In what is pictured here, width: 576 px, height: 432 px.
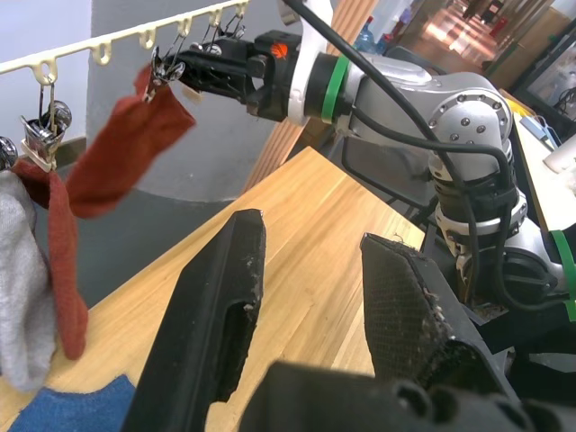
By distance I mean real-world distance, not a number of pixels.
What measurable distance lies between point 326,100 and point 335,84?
0.51 inches

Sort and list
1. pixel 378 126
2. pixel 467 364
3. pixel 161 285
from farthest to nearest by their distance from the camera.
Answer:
pixel 161 285 → pixel 378 126 → pixel 467 364

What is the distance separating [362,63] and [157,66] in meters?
0.16

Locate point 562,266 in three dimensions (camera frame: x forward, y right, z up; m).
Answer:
(0.290, 0.230, -0.043)

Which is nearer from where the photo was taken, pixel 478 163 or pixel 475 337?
pixel 475 337

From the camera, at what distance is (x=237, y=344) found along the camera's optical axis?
0.07m

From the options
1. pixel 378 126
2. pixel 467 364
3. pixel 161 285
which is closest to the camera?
pixel 467 364

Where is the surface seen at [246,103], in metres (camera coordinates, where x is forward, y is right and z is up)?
(0.273, -0.031, 0.087)

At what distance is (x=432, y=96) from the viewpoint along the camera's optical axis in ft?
0.77

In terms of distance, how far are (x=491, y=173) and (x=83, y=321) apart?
34.1 centimetres

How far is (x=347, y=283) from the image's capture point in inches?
18.46

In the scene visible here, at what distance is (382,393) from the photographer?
0.152 ft

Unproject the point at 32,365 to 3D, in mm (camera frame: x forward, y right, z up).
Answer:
(258, -187, -111)

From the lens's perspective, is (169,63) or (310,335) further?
(310,335)

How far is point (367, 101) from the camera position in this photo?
257mm

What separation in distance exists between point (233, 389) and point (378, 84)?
8.47 inches

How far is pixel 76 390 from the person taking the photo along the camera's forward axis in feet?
0.92

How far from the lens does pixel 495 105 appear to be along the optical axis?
0.23m

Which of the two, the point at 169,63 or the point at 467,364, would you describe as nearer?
the point at 467,364

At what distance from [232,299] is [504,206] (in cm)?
27.3

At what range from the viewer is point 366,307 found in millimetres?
94

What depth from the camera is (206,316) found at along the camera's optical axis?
0.06m

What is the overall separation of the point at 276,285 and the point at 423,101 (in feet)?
0.88
